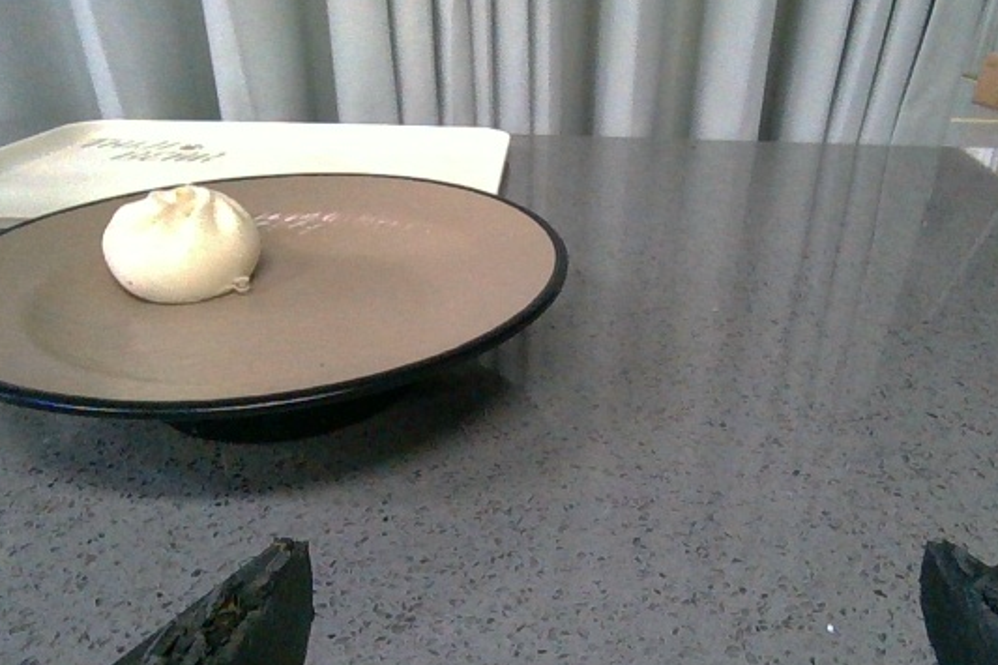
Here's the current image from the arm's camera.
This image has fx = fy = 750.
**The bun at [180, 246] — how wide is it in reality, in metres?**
Roughly 0.057 metres.

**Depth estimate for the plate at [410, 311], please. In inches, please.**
Roughly 11.6 inches.

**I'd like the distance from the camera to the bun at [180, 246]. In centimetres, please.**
Roughly 28.0 centimetres.

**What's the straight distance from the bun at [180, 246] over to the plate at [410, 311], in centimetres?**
Roughly 8.9 centimetres.

